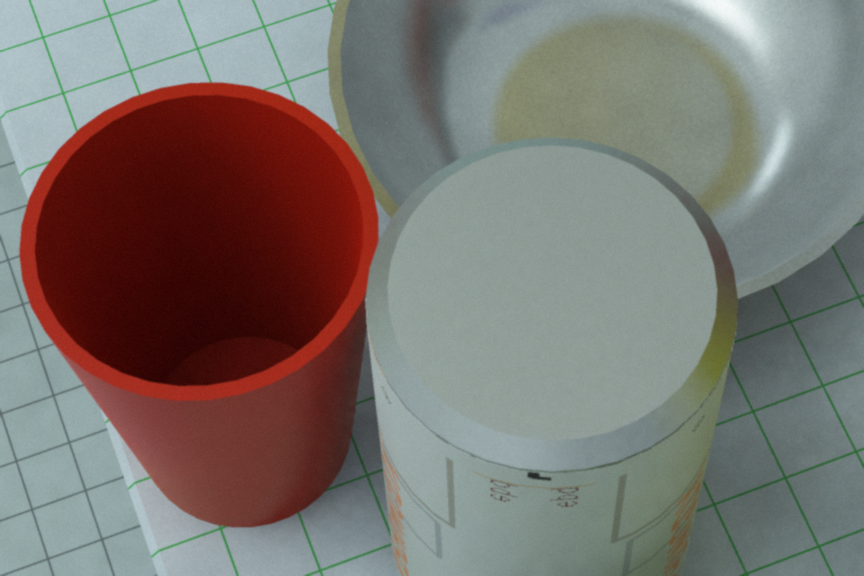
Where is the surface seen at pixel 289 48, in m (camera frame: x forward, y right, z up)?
(0.571, -0.036, 0.060)

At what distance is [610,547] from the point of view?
432mm

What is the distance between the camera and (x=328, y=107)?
56.3cm

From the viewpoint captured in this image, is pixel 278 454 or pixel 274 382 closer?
pixel 274 382

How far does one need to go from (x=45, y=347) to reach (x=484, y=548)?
0.808m

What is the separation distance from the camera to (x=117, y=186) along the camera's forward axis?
468 millimetres

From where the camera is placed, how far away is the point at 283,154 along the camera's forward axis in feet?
1.526

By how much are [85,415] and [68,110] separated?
0.646 meters

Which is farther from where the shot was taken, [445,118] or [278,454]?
[445,118]

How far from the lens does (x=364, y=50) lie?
0.539 meters

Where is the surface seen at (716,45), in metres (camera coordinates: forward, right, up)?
(0.563, 0.070, 0.060)

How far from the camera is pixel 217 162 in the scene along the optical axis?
47.4cm

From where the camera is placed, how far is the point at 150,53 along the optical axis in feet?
1.874

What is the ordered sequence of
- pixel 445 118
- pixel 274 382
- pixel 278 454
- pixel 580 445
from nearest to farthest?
pixel 580 445 < pixel 274 382 < pixel 278 454 < pixel 445 118

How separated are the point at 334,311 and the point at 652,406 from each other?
0.121m

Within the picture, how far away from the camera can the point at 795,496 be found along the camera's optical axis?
0.515 metres

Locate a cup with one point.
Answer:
(211, 291)

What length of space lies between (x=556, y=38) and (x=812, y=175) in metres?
0.074
